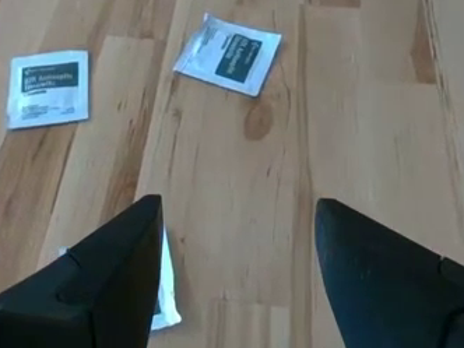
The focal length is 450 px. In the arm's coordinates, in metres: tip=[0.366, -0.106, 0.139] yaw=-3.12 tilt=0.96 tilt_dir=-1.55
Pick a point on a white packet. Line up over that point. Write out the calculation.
White packet: pixel (228, 53)
Going straight down, the gripper lands at: (227, 340)
Gap right in the picture ≈ 0.004 m
Gap up in the picture ≈ 0.177 m
Picture right, in the arm's axes = (cos(yaw), sin(yaw)) = (cos(-3.12), sin(-3.12)) = (-1.000, -0.022)
Picture up, in the arm's axes = (-sin(yaw), cos(yaw)) = (0.022, -1.000)
Move = gap right × picture right + gap up × picture up = 0.004 × (-1.000, -0.022) + 0.177 × (0.022, -1.000) = (0.000, -0.177) m
Target = tip + move = (0.366, -0.106) + (0.000, -0.177) = (0.366, -0.283) m
Distance to move = √(0.000² + (-0.177)²) = 0.177 m
Lined up to begin with (within 0.02 m)? 0.177 ≥ 0.02, so no
